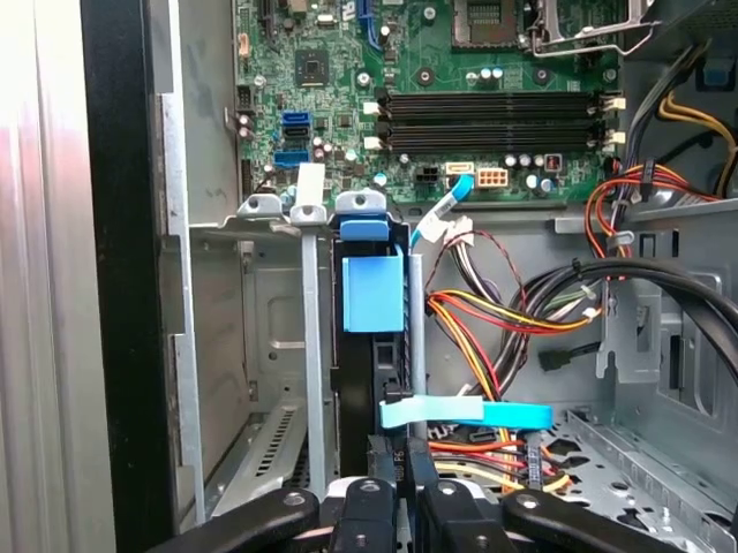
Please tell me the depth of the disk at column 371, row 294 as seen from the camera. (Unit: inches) The camera is 6.2 in from the disk at column 371, row 294.
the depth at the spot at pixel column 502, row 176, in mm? Estimated at 285 mm.
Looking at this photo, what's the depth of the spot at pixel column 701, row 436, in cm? About 23.1 cm.
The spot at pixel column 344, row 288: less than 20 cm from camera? Yes.
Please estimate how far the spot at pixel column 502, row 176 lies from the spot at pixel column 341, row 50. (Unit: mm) Looks like 130 mm.
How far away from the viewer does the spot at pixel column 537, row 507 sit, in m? It's about 0.101 m away.
